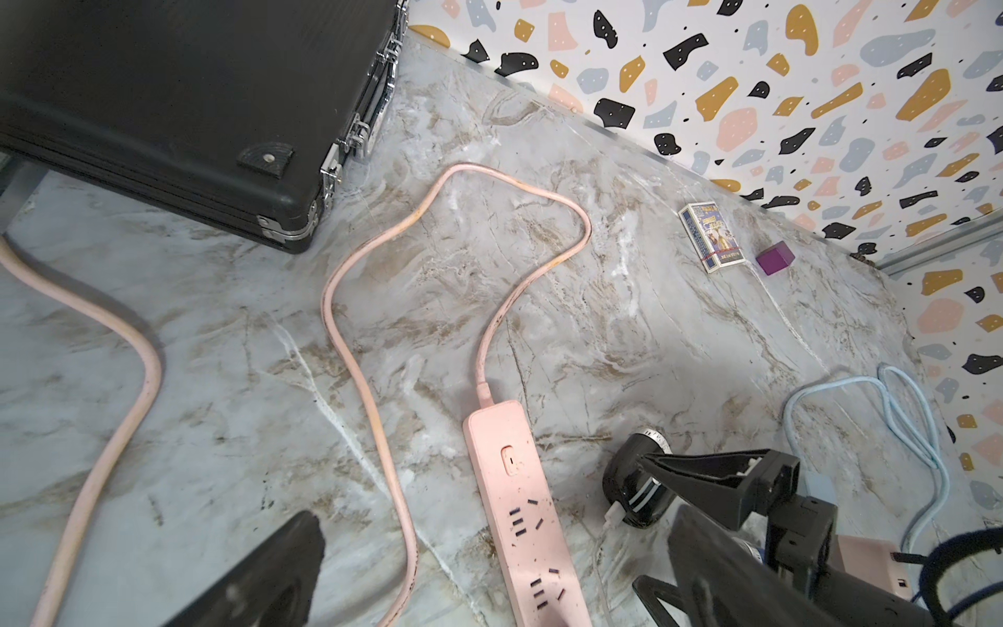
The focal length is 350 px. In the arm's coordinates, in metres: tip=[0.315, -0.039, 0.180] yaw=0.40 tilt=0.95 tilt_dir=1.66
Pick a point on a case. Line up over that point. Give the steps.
Case: at (210, 107)
Going straight down, the gripper lands at: (401, 507)
Error right in the picture ≈ -0.143 m
Error up in the picture ≈ 0.208 m
Picture right, in the arm's axes = (cos(yaw), sin(yaw)) = (cos(0.40), sin(0.40)) = (0.921, 0.389)
Picture up, in the arm's axes = (-sin(yaw), cos(yaw)) = (-0.389, 0.921)
Move = error right × picture right + error up × picture up = -0.143 × (0.921, 0.389) + 0.208 × (-0.389, 0.921) = (-0.213, 0.136) m
Goal = tip + move = (0.315, -0.039) + (-0.213, 0.136) = (0.102, 0.097) m
Length of the move = √((-0.213)² + 0.136²) = 0.253 m
Lined up before moving (within 0.02 m)? 0.253 ≥ 0.02, so no
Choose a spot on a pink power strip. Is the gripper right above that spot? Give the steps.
Pink power strip: at (541, 580)
Going straight down, the gripper lands at: (401, 507)
Error right in the picture ≈ 0.090 m
Error up in the picture ≈ -0.040 m
Picture right, in the arm's axes = (cos(yaw), sin(yaw)) = (cos(0.40), sin(0.40)) = (0.921, 0.389)
Picture up, in the arm's axes = (-sin(yaw), cos(yaw)) = (-0.389, 0.921)
Move = error right × picture right + error up × picture up = 0.090 × (0.921, 0.389) + (-0.040) × (-0.389, 0.921) = (0.098, -0.002) m
Goal = tip + move = (0.315, -0.039) + (0.098, -0.002) = (0.413, -0.041) m
Length of the move = √(0.098² + (-0.002)²) = 0.098 m
Lined up (within 0.02 m)? 0.098 ≥ 0.02, so no
